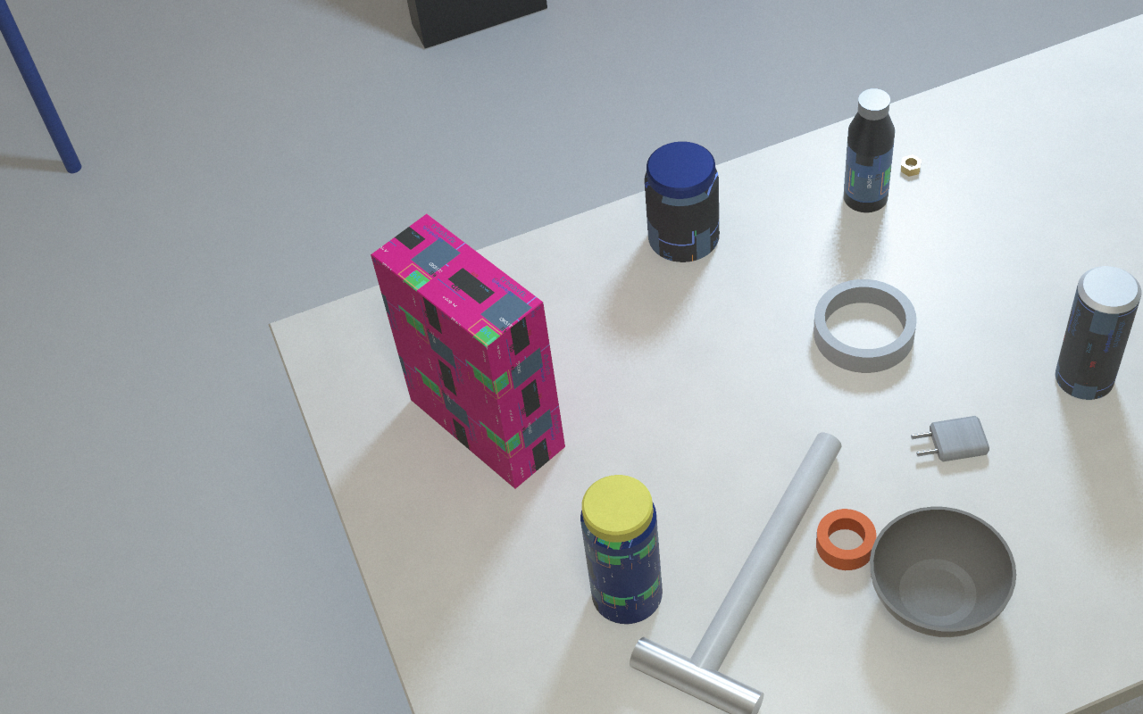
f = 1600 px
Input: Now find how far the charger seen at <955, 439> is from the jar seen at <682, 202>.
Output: 1.1 feet
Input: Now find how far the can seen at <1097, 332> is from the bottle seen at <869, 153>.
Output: 1.0 feet
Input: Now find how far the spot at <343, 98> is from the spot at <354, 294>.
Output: 4.7 feet
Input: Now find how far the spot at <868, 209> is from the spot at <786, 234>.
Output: 0.3 feet
